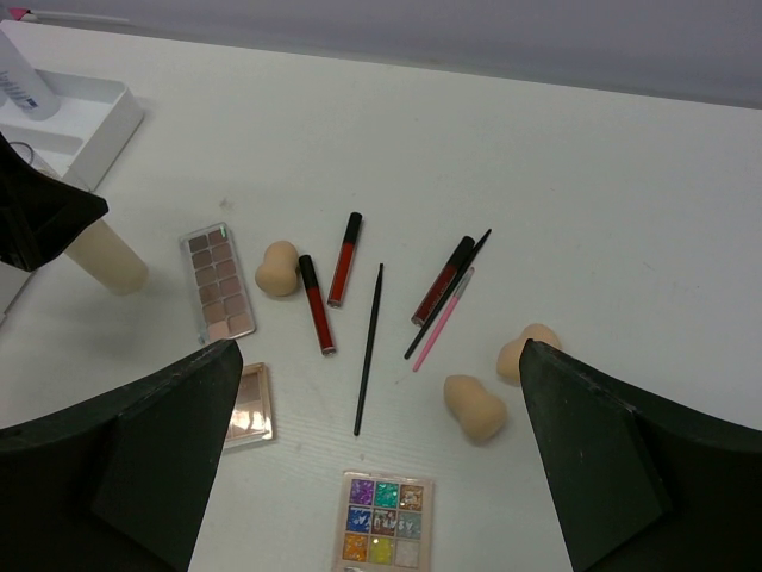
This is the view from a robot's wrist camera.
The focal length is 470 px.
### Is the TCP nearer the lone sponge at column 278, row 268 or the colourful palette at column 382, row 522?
The colourful palette.

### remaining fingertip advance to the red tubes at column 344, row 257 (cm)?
Around 23.5 cm.

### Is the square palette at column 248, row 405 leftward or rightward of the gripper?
Left.

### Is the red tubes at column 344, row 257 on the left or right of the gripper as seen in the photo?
Left.

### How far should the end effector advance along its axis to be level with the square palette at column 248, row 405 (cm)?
Around 9.9 cm.

